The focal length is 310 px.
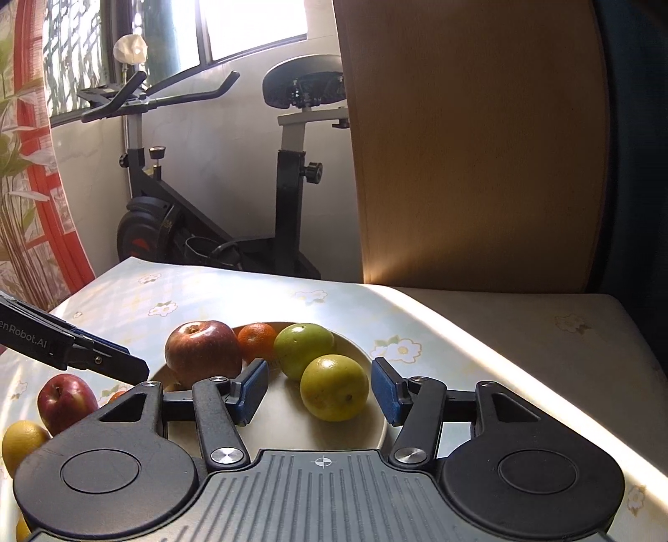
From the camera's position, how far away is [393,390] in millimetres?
100

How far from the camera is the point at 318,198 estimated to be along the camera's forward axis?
3.325 ft

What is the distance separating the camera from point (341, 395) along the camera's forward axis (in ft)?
0.616

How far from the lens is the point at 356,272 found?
3.586ft

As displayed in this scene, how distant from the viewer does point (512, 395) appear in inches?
3.04

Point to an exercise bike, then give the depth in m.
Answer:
[289, 201], 0.742 m

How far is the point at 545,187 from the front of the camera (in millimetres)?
266

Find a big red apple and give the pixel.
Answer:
(203, 348)

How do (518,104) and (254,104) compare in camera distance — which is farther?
(254,104)

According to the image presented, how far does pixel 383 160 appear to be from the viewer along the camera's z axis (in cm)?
32.5

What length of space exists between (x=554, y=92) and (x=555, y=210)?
136 mm

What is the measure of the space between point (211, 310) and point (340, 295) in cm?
15.8

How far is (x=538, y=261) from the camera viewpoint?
31.1 centimetres

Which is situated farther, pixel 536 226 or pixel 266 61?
pixel 266 61

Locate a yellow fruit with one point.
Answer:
(23,444)

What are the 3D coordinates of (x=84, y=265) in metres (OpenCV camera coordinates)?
(-0.730, -0.085, 0.760)

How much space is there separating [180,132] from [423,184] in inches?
44.30

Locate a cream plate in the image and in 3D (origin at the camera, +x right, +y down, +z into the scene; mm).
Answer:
(288, 417), at (-24, 91, 215)

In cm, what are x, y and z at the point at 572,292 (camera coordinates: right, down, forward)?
(32.3, -0.1, 30.8)

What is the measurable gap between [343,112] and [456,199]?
400 mm

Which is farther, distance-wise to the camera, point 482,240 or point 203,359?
point 482,240
